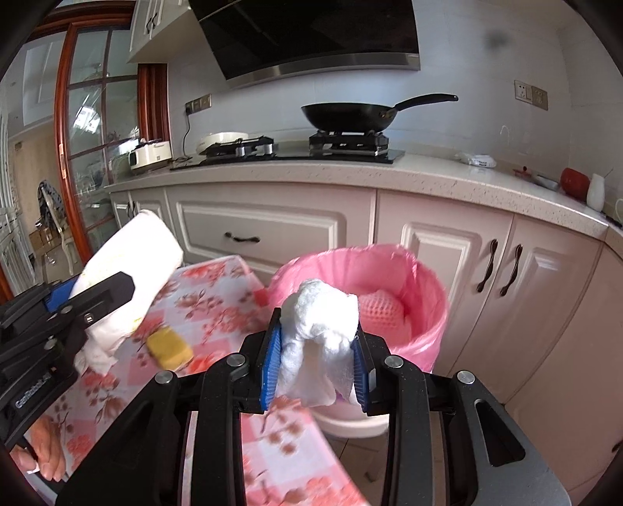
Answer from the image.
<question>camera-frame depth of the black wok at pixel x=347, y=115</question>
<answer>56.8cm</answer>
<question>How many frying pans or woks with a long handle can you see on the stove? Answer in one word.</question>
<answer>One</answer>
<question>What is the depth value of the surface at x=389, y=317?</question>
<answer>36.3cm</answer>
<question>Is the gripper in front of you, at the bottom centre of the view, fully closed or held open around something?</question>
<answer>Held open around something white</answer>
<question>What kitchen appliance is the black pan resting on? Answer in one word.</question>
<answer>Stove</answer>
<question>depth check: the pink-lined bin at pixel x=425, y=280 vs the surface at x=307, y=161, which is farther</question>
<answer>the surface at x=307, y=161</answer>
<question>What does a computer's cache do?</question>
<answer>It keeps frequently used data close at hand so it can be accessed faster.</answer>
